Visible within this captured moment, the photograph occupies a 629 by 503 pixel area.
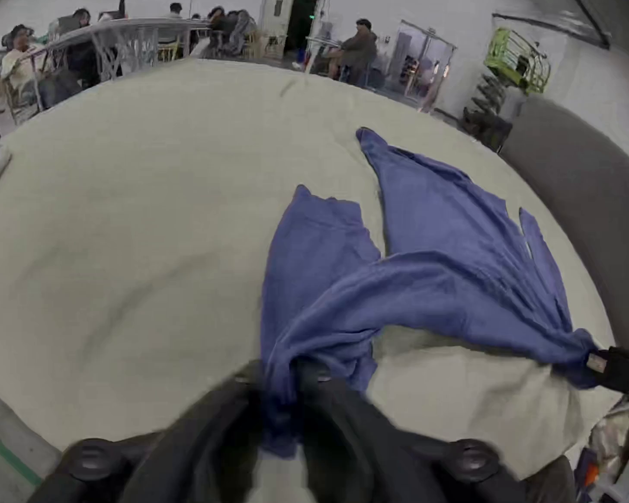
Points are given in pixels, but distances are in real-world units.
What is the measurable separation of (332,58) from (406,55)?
362.3 cm

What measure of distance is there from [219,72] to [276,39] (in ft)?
20.255

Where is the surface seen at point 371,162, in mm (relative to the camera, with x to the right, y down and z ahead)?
(102, -153, 404)

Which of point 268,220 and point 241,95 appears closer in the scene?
point 268,220

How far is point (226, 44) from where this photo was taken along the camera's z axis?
3113 millimetres

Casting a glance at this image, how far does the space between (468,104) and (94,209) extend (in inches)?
329.98

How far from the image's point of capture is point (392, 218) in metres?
0.303

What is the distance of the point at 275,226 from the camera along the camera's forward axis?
0.242m

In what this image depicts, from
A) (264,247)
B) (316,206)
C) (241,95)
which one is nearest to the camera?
(264,247)

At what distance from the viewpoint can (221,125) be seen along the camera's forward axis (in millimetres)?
370

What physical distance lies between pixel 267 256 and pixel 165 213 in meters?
0.115

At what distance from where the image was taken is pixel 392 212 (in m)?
0.313

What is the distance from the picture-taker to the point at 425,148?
592mm

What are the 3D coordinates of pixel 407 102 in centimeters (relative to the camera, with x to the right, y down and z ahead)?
(241.6, -362.2, 514.4)

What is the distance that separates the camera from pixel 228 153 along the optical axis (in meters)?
0.311

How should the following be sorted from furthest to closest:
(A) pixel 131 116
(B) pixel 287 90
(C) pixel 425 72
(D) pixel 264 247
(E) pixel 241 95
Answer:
(C) pixel 425 72
(B) pixel 287 90
(E) pixel 241 95
(A) pixel 131 116
(D) pixel 264 247

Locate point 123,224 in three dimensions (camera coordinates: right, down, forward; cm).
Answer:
(-18.6, -2.7, 19.0)

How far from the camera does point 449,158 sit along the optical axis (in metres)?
0.622

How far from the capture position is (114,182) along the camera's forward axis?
0.220m

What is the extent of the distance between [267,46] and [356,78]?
2.930 metres

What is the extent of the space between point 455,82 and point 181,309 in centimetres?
819.9

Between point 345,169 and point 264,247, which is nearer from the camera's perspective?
point 264,247

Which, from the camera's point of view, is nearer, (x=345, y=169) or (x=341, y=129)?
(x=345, y=169)
